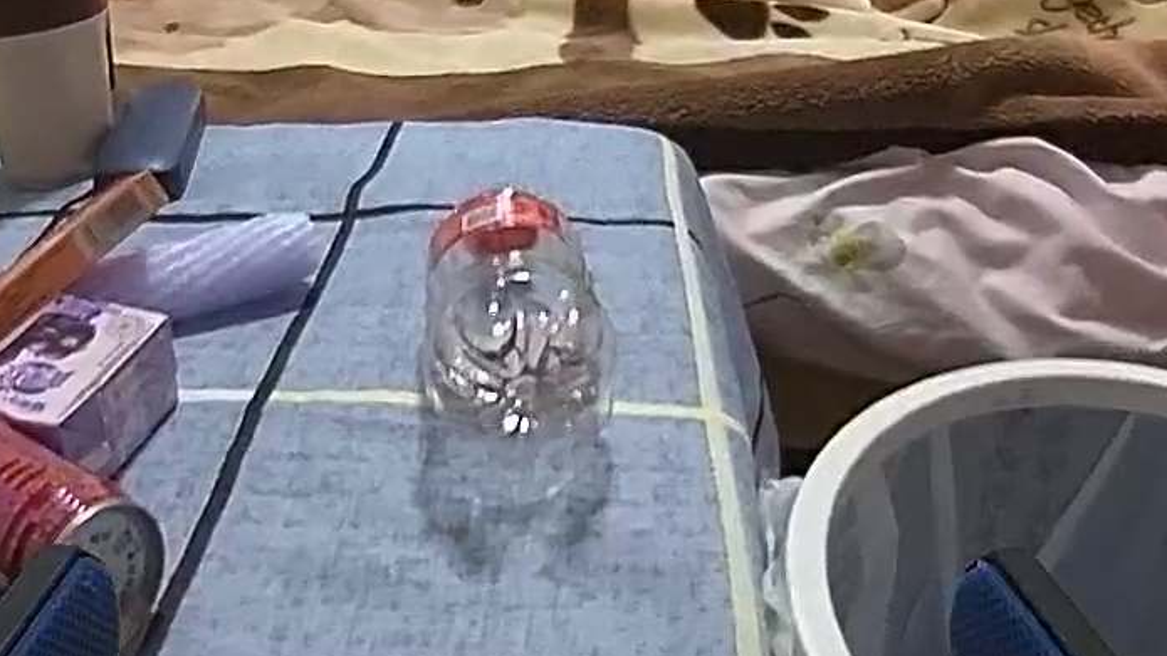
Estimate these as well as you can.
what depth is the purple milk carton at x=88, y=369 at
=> 0.311 m
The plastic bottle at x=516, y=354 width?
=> 0.057 m
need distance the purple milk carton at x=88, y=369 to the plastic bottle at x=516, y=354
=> 0.138 m
